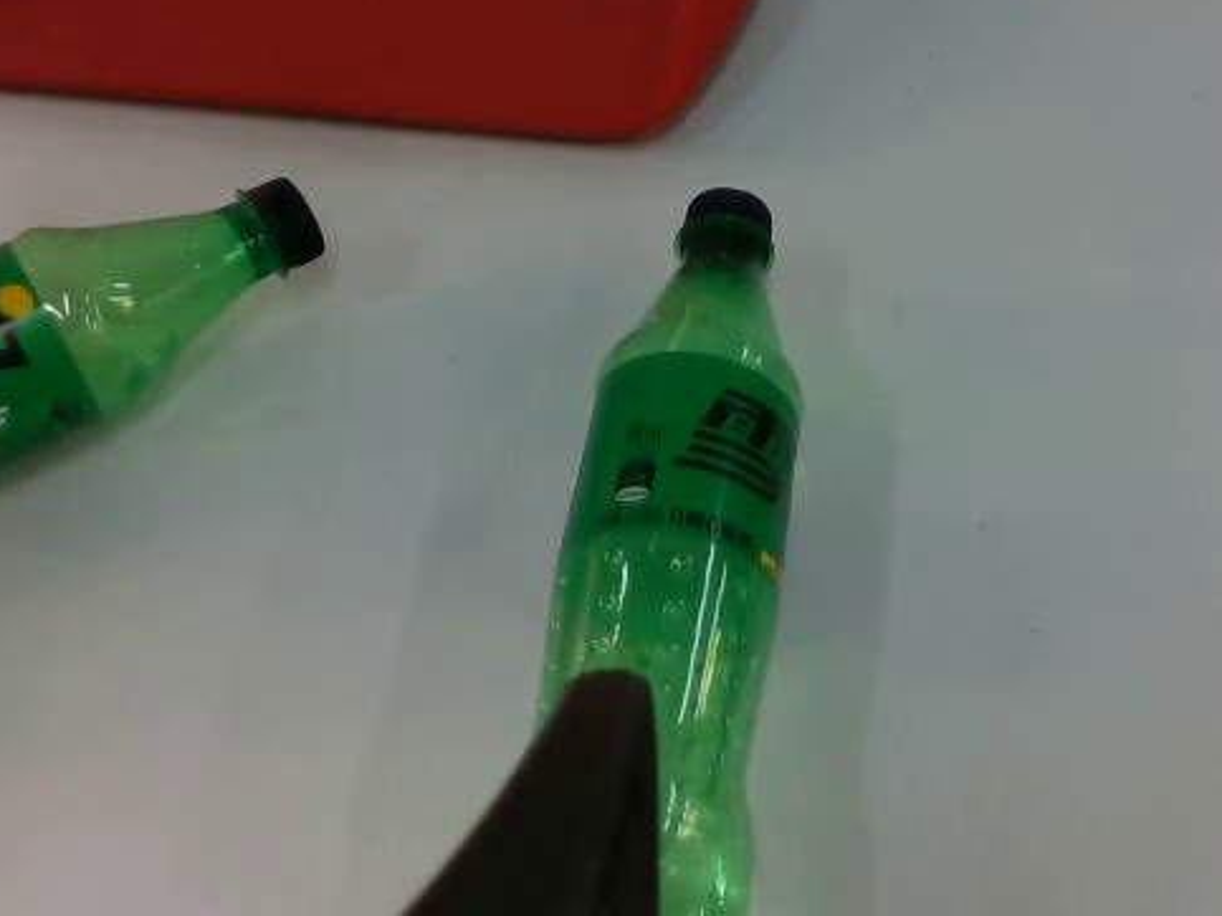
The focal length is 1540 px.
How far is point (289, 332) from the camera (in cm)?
51.2
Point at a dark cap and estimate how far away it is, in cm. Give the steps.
Location: (279, 206)
Endpoints: (264, 183), (310, 262)
Span in the image = sqrt((310 - 264)^2 + (262 - 183)^2) = 91 px
Physical span: about 2.9 cm
Distance from the camera = focal length * physical span / span in the image = 1540 * 2.9 / 91 = 49.1 cm
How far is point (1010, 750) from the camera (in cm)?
41.5
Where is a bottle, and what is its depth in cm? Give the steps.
Location: (679, 522)
Endpoints: (565, 538), (781, 561)
Span in the image = sqrt((781 - 565)^2 + (561 - 538)^2) = 217 px
Physical span: about 5.7 cm
Distance from the camera = focal length * physical span / span in the image = 1540 * 5.7 / 217 = 40.5 cm
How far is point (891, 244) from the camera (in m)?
0.536
